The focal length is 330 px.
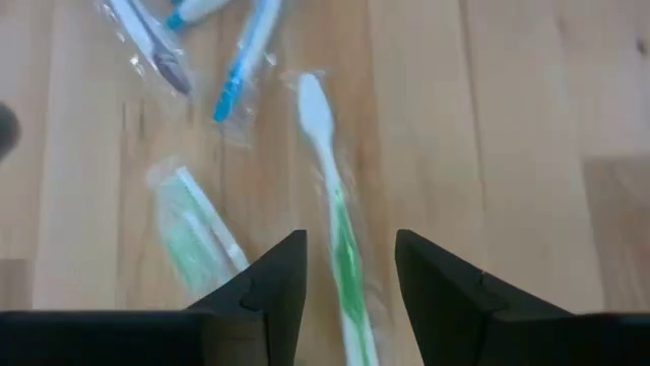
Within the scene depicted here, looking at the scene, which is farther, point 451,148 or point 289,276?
point 451,148

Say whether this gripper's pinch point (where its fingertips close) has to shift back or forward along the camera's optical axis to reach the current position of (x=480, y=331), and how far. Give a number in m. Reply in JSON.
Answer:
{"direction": "back", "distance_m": 0.050}

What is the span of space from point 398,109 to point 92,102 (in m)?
0.16

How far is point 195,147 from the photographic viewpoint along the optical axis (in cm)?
16.6

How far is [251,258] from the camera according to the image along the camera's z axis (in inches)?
6.15

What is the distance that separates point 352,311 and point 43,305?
155 millimetres

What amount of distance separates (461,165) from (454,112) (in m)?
0.03

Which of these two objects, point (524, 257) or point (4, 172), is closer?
point (524, 257)

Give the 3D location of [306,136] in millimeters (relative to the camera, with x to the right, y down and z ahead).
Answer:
(-10, -24, 161)

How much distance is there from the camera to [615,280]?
0.14 meters

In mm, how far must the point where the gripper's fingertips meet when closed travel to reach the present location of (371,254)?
44

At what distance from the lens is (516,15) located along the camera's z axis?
158 millimetres

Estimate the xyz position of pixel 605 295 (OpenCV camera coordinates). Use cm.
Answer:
(12.0, 4.7, 13.9)

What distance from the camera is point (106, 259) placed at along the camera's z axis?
0.16 meters

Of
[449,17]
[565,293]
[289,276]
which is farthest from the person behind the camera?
[449,17]

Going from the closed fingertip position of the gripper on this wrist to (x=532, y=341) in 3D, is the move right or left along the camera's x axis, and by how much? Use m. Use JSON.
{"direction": "right", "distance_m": 0.020}

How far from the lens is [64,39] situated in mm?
182

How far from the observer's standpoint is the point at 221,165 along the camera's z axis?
164mm

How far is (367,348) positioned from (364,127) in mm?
101

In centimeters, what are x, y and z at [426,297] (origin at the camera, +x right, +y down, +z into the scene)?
(2.5, 2.8, 8.2)

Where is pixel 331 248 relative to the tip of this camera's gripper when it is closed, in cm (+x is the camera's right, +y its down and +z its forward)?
(-0.8, 1.0, 4.3)

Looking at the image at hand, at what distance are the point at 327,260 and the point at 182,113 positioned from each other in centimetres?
10.5

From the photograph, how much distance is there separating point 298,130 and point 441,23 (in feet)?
0.29

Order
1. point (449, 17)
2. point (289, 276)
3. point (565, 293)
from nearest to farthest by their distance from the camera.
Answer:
point (289, 276) → point (565, 293) → point (449, 17)

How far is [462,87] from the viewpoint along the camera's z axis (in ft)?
0.51

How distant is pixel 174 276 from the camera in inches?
6.23
